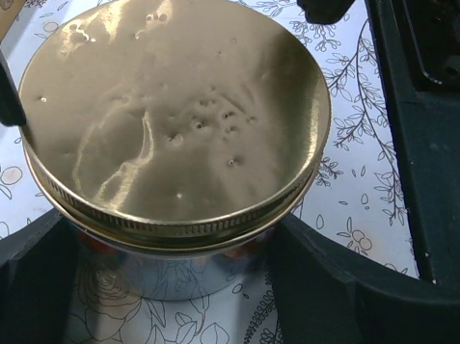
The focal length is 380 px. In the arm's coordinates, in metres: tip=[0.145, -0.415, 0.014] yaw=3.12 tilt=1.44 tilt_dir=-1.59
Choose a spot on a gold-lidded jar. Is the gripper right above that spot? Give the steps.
Gold-lidded jar: pixel (176, 107)
Going straight down, the gripper lands at: (173, 212)
Gap right in the picture ≈ 0.000 m
Gap up in the picture ≈ -0.001 m
Picture right, in the arm's axes = (cos(yaw), sin(yaw)) = (cos(3.12), sin(3.12)) = (-1.000, 0.022)
Picture up, in the arm's axes = (-sin(yaw), cos(yaw)) = (-0.022, -1.000)
Move = gap right × picture right + gap up × picture up = 0.000 × (-1.000, 0.022) + (-0.001) × (-0.022, -1.000) = (0.000, 0.001) m
New position = tip + move = (0.145, -0.415) + (0.000, 0.001) = (0.145, -0.414) m
Length of the move = √(0.000² + 0.001²) = 0.001 m
Lined up (within 0.02 m)? 0.001 < 0.02, so yes
